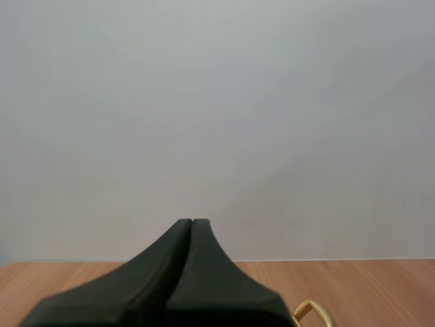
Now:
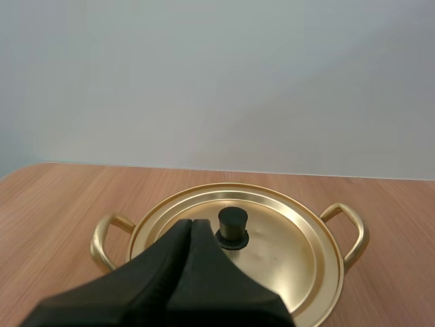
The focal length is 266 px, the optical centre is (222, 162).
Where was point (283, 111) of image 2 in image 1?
[255, 201]
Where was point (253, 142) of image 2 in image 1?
[230, 231]
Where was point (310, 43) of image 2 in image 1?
[273, 144]
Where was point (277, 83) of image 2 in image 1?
[248, 177]
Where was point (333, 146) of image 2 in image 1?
[306, 231]
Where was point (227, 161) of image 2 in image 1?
hidden
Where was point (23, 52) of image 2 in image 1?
[15, 158]
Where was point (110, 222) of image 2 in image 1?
out of view
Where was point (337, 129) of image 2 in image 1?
[307, 215]
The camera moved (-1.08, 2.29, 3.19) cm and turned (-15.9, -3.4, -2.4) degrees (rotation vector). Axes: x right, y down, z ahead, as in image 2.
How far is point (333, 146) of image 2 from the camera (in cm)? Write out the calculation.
Match in image 1: (306, 231)
Lens distortion: small
With the camera's turn undone = (306, 231) rotated by (15.9, 3.4, 2.4) degrees = (319, 160)
Parallax in x = 319 - 333 = -14 px
Pixels from centre = 319 - 222 = 97 px
Depth = (focal length * move right - pixels from centre * move ahead) / parallax = (266 * (-1.08) - 97 * 3.19) / (-14) = (-287.28 - 309.43) / (-14) = -596.71 / (-14) = 42.6 cm
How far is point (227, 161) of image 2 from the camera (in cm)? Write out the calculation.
Match in image 1: hidden, so can't triangulate
Depth ≈ 44.3 cm
